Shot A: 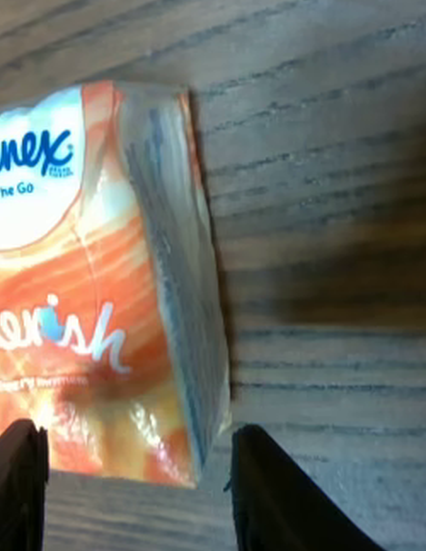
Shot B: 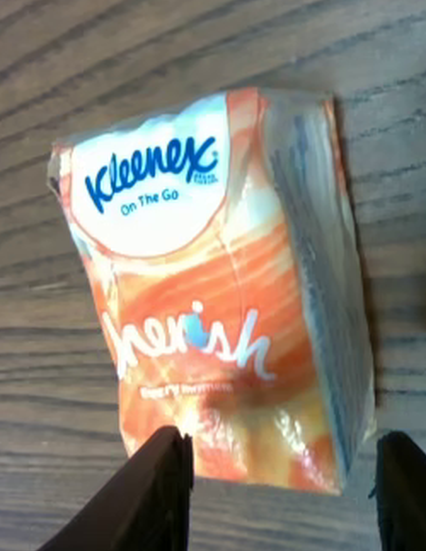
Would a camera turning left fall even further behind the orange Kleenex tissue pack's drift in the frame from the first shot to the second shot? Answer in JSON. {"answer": "yes"}
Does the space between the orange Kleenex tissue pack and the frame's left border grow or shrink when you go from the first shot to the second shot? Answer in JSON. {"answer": "grow"}
